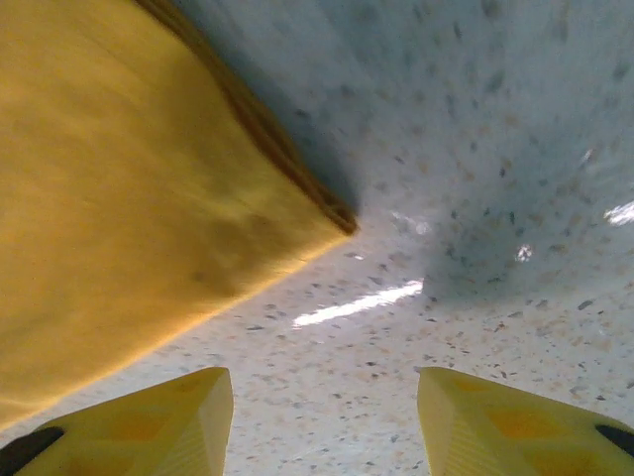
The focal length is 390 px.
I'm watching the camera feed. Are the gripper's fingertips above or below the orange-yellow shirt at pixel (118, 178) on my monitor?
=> below
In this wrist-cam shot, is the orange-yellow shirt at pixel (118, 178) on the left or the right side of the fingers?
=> left
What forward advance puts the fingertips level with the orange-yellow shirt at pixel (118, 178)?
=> 3 cm
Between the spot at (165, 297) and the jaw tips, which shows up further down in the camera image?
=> the jaw tips
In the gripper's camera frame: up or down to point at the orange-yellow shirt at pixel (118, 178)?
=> up
